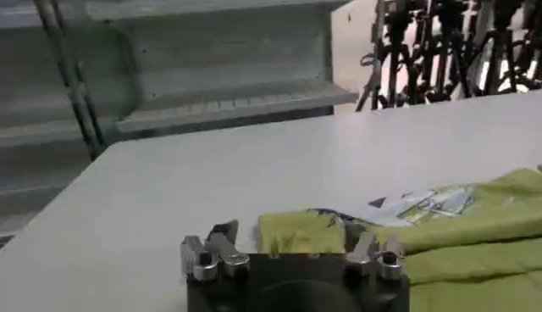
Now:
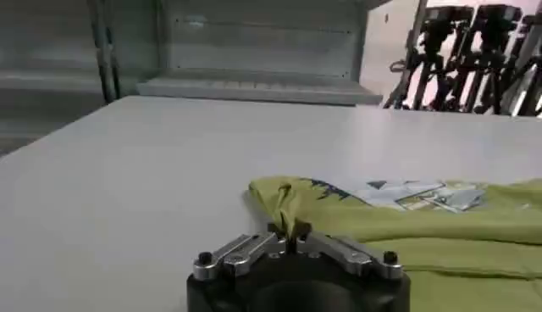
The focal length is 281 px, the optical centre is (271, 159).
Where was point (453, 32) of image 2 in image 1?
[413, 21]
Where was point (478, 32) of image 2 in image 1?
[436, 16]
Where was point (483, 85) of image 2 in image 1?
[449, 64]
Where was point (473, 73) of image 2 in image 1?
[438, 55]
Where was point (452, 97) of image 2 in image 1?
[423, 81]
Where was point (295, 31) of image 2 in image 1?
[264, 42]
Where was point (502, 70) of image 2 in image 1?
[463, 47]
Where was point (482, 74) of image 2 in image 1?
[446, 54]
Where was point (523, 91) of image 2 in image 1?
[486, 63]
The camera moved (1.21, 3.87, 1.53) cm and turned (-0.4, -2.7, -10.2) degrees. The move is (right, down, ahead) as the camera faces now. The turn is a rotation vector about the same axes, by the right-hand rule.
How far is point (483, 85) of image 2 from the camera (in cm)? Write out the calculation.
Same point in image 1: (449, 64)
Lens distortion: small
With the camera's turn undone = (449, 64) rotated by (0.4, 2.7, 10.2) degrees = (483, 94)
Parallax in y = 94 - 85 = 9 px, too small to triangulate
Depth by eye: about 133.2 cm
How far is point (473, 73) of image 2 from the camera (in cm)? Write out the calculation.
Same point in image 1: (438, 55)
Lens distortion: small
With the camera's turn undone = (438, 55) rotated by (0.4, 2.7, 10.2) degrees = (474, 83)
Parallax in y = 83 - 73 = 10 px
Pixels from centre = 83 - 159 = -76 px
Depth = (focal length * move down - pixels from centre * move ahead) / parallax = (281 * 3.87 - (-76) * 1.53) / 10 = (1087.47 - (-116.28)) / 10 = 1203.75 / 10 = 120.4 cm
